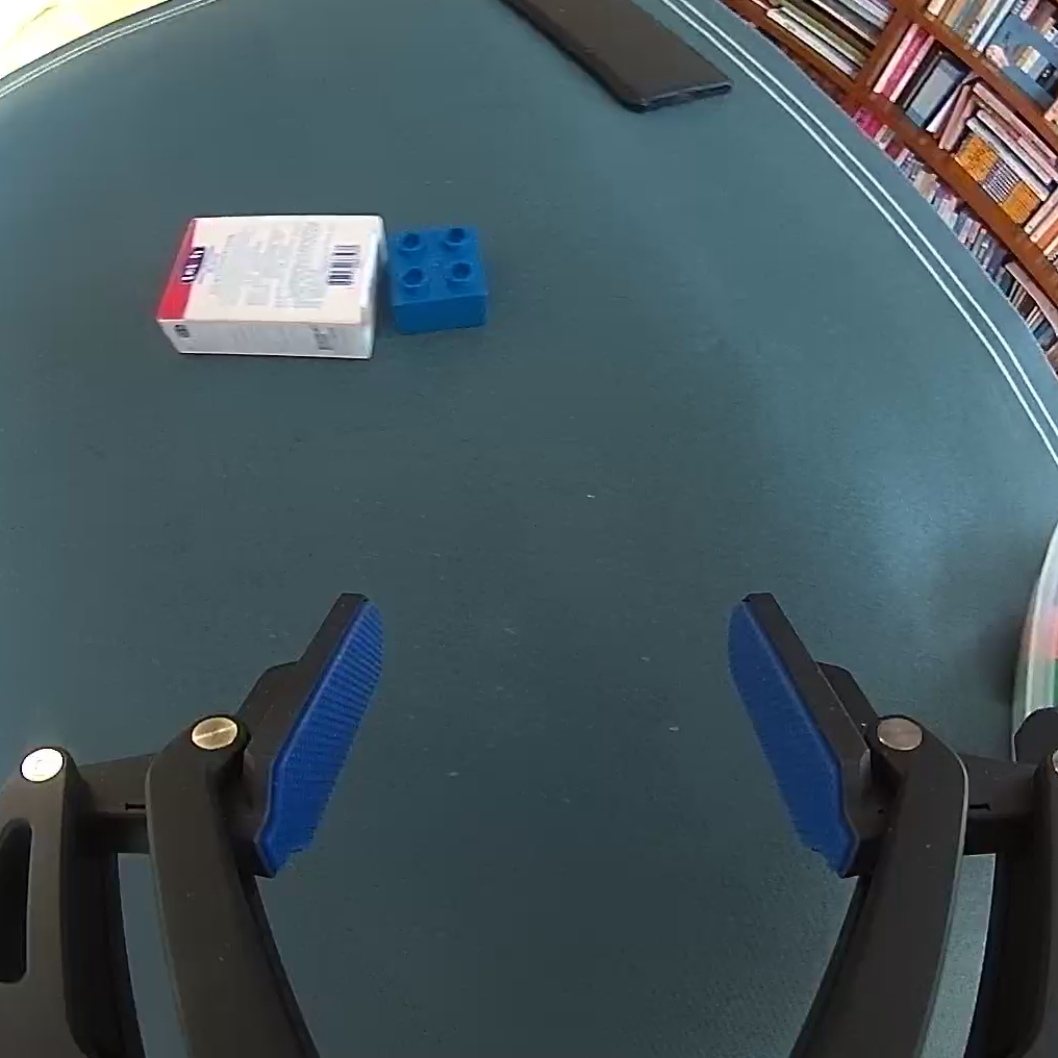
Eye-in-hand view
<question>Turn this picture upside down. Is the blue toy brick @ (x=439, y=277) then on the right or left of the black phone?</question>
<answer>right</answer>
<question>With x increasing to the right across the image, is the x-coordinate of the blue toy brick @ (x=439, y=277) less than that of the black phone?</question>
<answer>yes</answer>
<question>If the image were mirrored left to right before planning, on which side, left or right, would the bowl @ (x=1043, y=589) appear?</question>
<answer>left</answer>
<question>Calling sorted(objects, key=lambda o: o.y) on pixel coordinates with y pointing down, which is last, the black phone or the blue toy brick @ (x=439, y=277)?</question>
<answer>the blue toy brick</answer>
